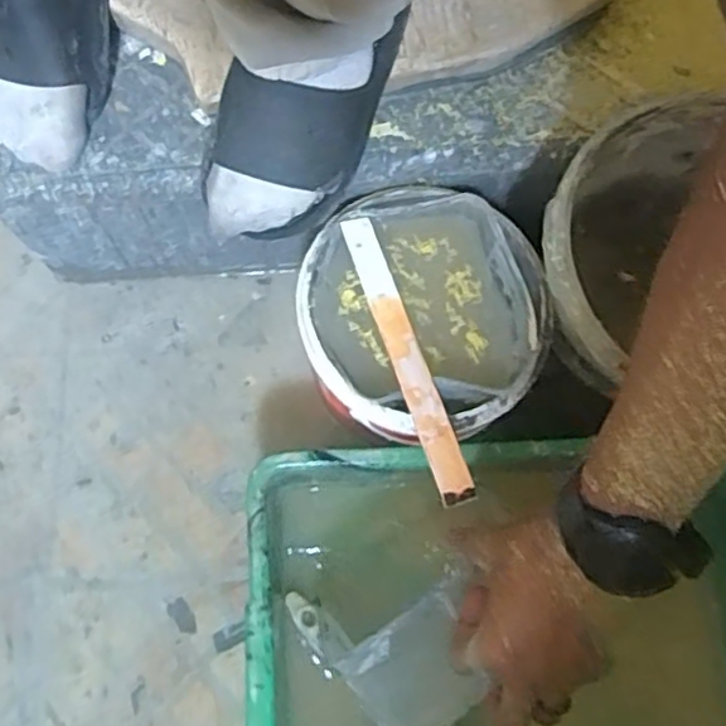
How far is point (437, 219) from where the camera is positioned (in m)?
0.577

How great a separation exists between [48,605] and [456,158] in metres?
0.515

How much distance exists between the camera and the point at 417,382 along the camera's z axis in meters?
0.518

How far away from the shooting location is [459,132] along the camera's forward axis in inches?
22.02

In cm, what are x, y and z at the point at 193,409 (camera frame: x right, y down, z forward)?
(-16.5, 3.6, 71.1)

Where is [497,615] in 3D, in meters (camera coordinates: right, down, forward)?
(0.076, 0.139, 0.481)

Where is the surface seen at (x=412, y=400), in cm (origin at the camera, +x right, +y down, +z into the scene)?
(3.2, 1.9, 51.6)

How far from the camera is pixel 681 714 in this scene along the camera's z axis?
67.9cm

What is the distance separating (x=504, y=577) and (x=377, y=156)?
303mm

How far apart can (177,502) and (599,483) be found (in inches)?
16.54

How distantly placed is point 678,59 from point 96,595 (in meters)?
0.674

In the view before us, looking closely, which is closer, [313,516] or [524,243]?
[524,243]

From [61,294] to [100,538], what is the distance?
0.776 ft

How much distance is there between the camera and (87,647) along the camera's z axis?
66.6cm

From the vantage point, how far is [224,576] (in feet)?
2.252

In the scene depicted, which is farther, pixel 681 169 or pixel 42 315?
pixel 42 315

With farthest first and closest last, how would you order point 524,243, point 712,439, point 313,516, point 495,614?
point 313,516
point 524,243
point 495,614
point 712,439

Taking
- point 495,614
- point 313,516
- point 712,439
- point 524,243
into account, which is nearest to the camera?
point 712,439

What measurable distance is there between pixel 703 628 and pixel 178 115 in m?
0.594

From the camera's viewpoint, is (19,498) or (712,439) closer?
(712,439)

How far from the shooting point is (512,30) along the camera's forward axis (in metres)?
0.533

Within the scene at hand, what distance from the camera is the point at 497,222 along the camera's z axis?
0.557 m

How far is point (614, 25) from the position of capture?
0.589m
